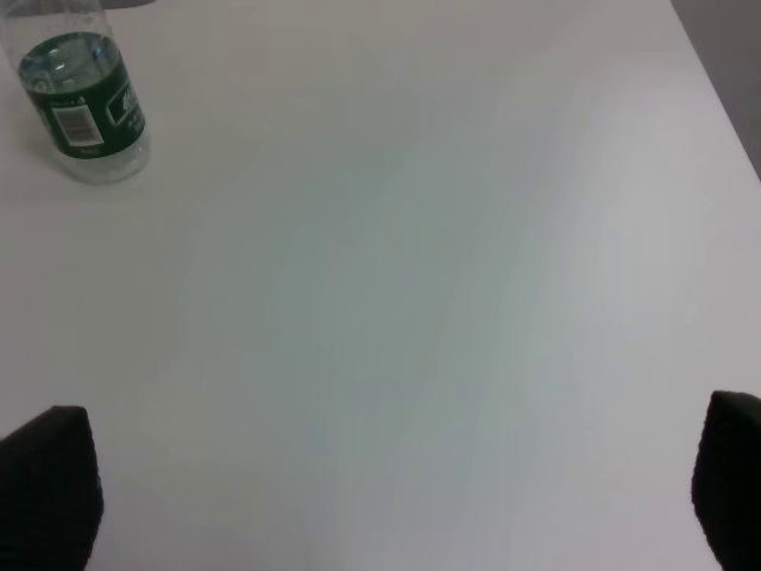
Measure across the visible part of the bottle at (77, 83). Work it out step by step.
True size ≈ 5.4 cm
Edges: (32, 101), (124, 65)
Size in the image = √((124 − 32)² + (101 − 65)²) = 99 px
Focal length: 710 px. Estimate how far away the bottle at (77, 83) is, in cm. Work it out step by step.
Distance = focal length × true size ÷ size in the image = 710 × 5.4 ÷ 99 = 38.7 cm
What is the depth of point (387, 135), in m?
0.472
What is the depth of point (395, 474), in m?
0.329
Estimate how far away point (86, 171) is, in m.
0.436
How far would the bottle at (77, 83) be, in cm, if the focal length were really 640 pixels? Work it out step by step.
Distance = focal length × true size ÷ size in the image = 640 × 5.4 ÷ 99 = 34.9 cm
